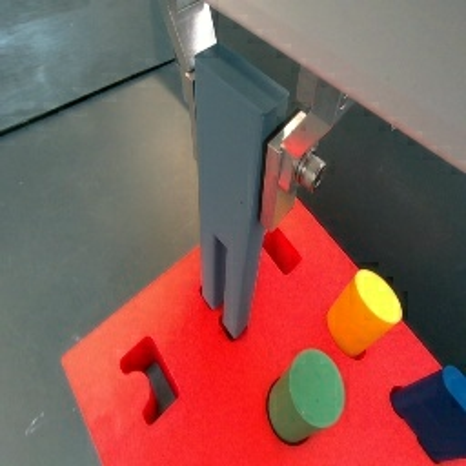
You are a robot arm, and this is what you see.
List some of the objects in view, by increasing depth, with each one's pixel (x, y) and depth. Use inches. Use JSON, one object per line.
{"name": "green cylinder", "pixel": [308, 397], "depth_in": 6.3}
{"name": "yellow cylinder", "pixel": [366, 308], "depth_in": 7.5}
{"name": "red board with holes", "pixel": [161, 381], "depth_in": 9.5}

